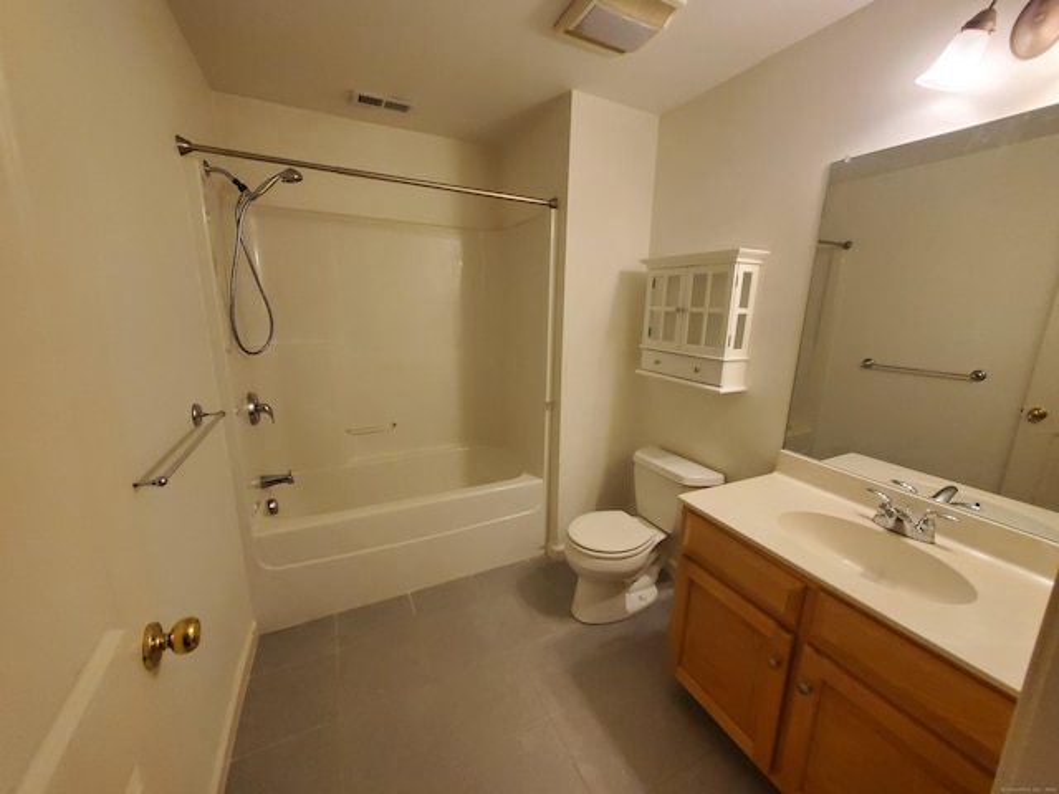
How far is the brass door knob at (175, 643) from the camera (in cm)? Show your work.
Edge pixels: (141, 642), (200, 642)
Real size: about 8.4 cm
Size in pixels = 200 - 141 = 59 px
Focal length: about 420 px
Distance = focal length * real size / size in pixels = 420 * 8.4 / 59 = 59.8 cm
